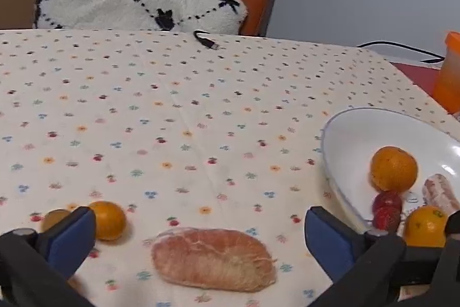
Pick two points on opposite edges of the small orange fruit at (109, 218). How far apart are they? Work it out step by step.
True size ≈ 2.5 cm
Endpoints: (105, 200), (114, 241)
Apparent size = √((114 − 105)² + (241 − 200)²) = 42 px
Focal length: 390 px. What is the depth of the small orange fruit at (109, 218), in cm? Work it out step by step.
Depth = focal length × true size ÷ apparent size = 390 × 2.5 ÷ 42 = 23.2 cm
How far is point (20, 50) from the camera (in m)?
0.405
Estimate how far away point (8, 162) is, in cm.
25.8
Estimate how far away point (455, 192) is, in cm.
31.0
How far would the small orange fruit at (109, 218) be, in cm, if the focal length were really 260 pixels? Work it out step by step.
Depth = focal length × true size ÷ apparent size = 260 × 2.5 ÷ 42 = 15.5 cm
